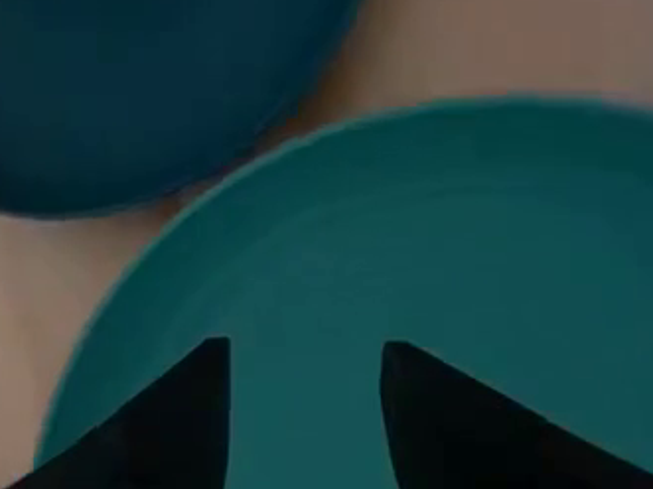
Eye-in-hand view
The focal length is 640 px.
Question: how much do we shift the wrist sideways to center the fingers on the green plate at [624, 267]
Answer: About 0.087 metres to the right, I think.

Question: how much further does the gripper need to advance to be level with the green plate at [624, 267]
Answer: 0.062 metres in the pointing direction.

